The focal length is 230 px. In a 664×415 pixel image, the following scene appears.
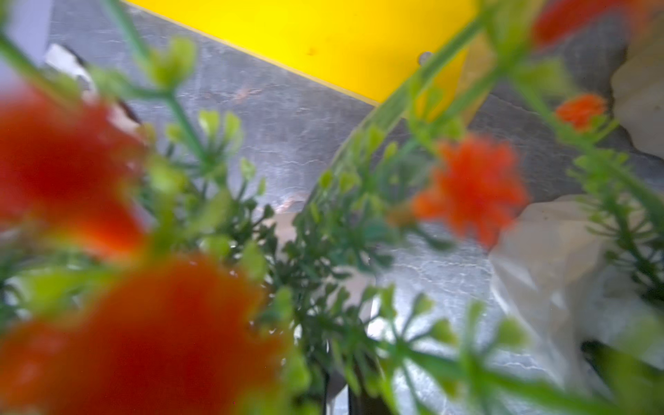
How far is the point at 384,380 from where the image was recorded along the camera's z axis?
63 millimetres

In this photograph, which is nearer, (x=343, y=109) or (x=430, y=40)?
(x=430, y=40)

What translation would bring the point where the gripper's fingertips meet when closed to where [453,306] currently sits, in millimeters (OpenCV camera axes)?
(84, 18, 69)

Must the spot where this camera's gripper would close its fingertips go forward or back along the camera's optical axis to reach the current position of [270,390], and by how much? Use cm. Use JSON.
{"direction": "back", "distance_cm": 4.1}

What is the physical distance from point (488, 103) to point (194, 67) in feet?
0.899

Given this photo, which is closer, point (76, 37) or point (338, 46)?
point (338, 46)

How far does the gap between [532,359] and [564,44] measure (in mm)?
184

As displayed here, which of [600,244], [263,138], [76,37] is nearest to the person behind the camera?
[600,244]

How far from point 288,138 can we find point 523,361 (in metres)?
0.228

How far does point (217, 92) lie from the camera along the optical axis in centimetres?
23.6

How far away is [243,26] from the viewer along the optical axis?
212 mm

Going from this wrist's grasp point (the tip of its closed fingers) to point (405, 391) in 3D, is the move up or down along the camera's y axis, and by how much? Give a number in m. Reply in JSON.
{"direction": "down", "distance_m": 0.082}

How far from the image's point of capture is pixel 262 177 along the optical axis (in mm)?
218

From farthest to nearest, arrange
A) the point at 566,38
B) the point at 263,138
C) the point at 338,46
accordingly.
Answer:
the point at 263,138
the point at 338,46
the point at 566,38

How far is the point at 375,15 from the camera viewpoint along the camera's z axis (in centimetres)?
16.8

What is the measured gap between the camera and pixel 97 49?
1.005 ft

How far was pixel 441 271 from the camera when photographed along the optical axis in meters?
0.166

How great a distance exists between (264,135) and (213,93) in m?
0.077

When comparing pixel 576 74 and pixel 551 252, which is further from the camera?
pixel 576 74

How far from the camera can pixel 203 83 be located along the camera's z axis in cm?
24.2

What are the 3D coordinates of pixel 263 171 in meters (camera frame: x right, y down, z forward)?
(-0.065, -0.026, 0.218)

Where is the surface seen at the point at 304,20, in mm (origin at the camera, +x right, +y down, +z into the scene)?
(-24, -137, 189)

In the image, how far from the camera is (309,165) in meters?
0.201

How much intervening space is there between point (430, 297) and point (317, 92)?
6.90 inches

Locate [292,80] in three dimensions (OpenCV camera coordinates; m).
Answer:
(-0.036, -0.099, 0.205)

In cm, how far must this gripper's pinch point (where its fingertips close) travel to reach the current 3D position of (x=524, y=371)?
14.4

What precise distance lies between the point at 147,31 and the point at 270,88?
19.1cm
